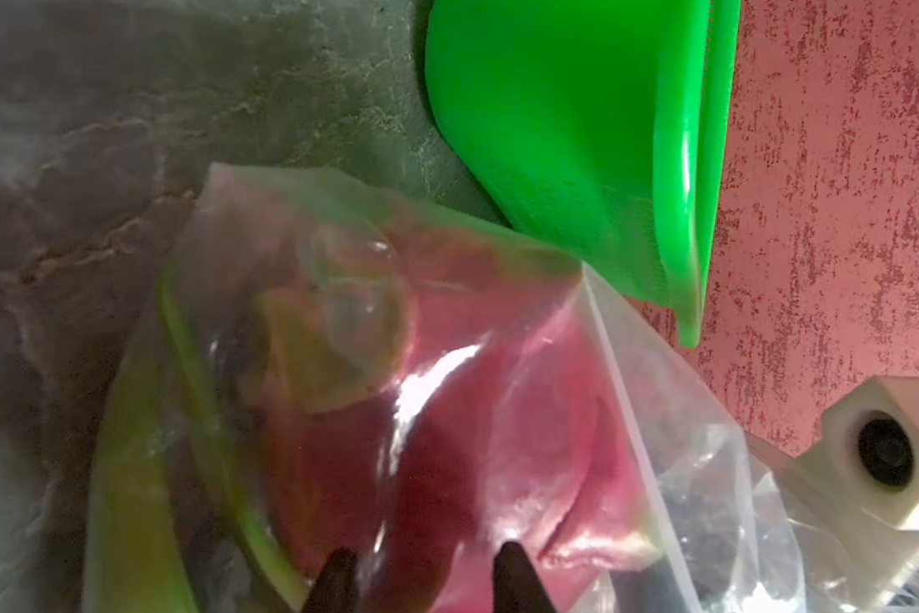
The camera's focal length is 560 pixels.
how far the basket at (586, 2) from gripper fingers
~13.7 cm
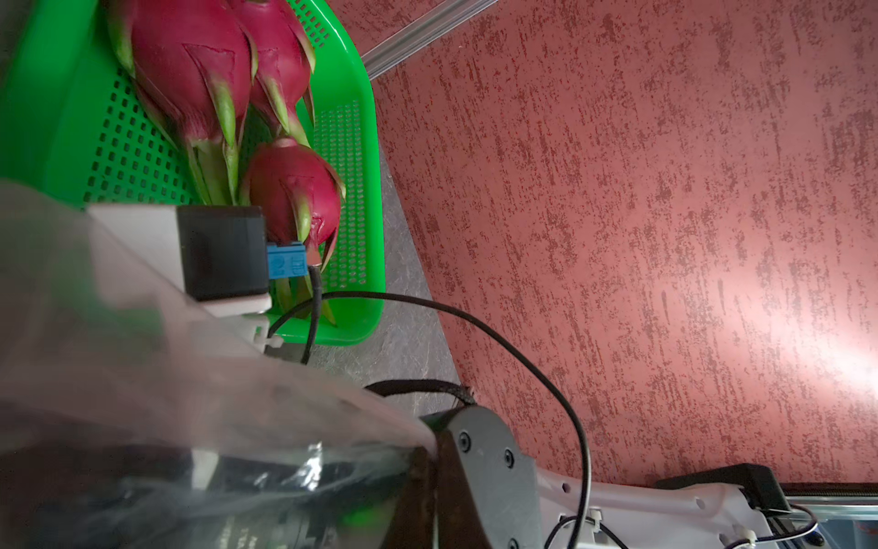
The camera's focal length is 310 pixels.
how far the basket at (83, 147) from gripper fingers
~30.2 cm
